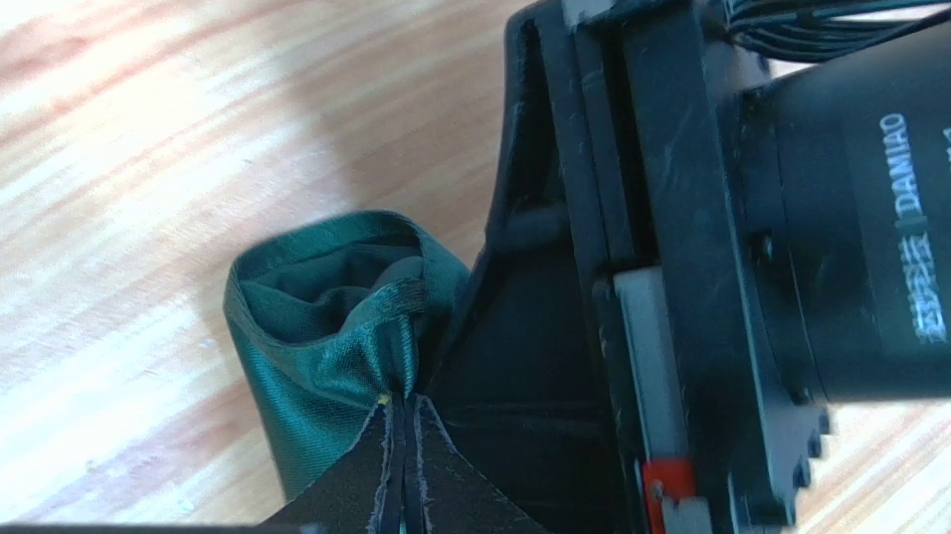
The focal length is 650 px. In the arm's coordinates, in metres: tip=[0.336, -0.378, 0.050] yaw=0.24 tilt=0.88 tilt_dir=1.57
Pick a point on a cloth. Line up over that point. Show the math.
Cloth: at (343, 288)
Spot straight below the gripper: (369, 395)
Gap right in the image ~ -0.009 m
Gap up in the image ~ 0.030 m
Image right, in the arm's axes = (cos(yaw), sin(yaw)) = (cos(0.24), sin(0.24)) = (0.971, 0.238)
Image up, in the arm's axes = (-sin(yaw), cos(yaw)) = (-0.238, 0.971)
Move = gap right * image right + gap up * image up = -0.009 * (0.971, 0.238) + 0.030 * (-0.238, 0.971) = (-0.016, 0.027) m
Target = tip + move = (0.336, -0.378) + (-0.016, 0.027) = (0.320, -0.351) m
Distance to move = sqrt((-0.016)**2 + 0.027**2) = 0.031 m
Already lined up (within 0.02 m)? 0.031 >= 0.02, so no
